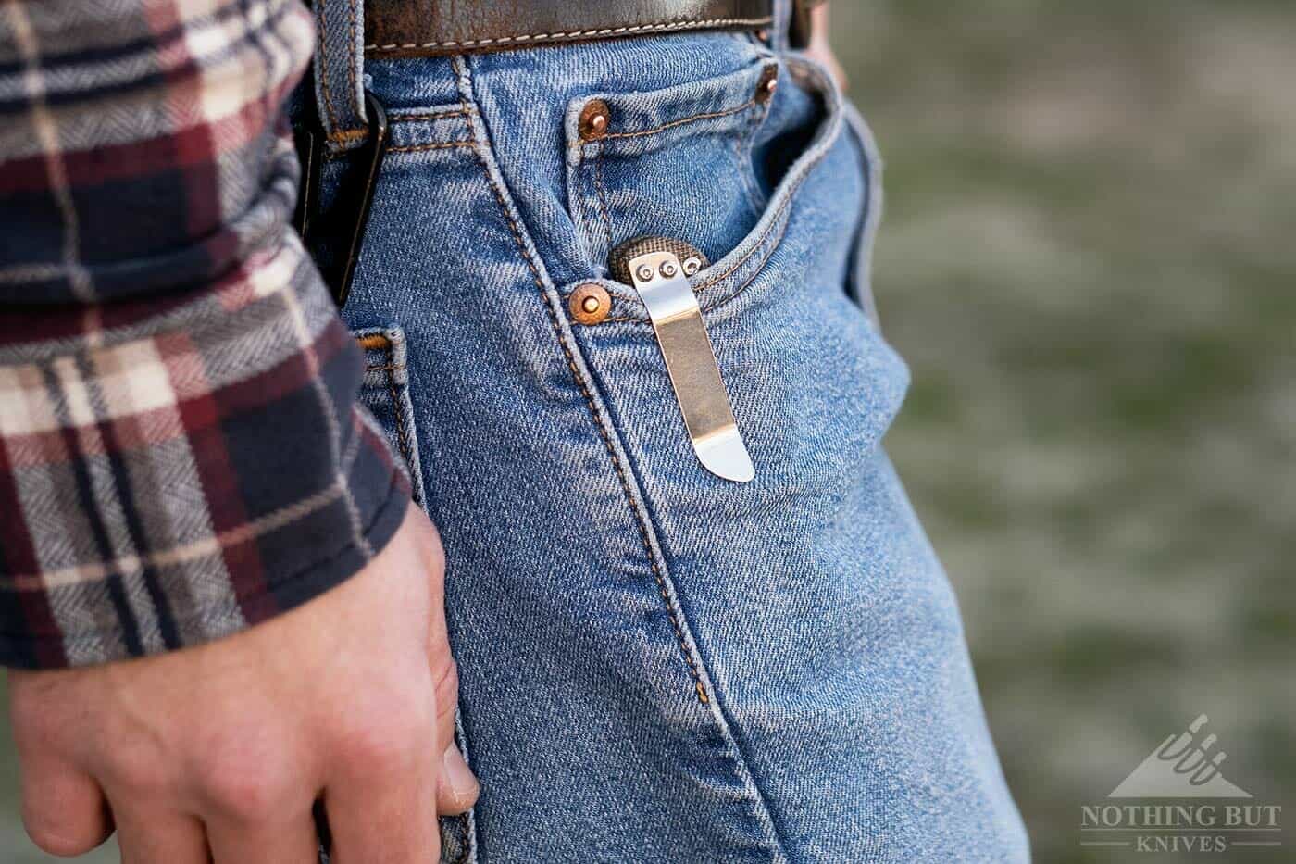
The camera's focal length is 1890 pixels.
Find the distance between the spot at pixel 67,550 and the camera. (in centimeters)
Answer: approximately 44.7 cm
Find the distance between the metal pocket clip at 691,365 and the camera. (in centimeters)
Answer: approximately 52.7 cm
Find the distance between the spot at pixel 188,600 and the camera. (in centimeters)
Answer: approximately 44.9 cm
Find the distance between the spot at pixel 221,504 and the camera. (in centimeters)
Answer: approximately 45.0 cm
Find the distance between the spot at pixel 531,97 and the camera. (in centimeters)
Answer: approximately 51.2 cm
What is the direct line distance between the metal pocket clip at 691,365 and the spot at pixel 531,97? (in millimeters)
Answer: approximately 85 mm
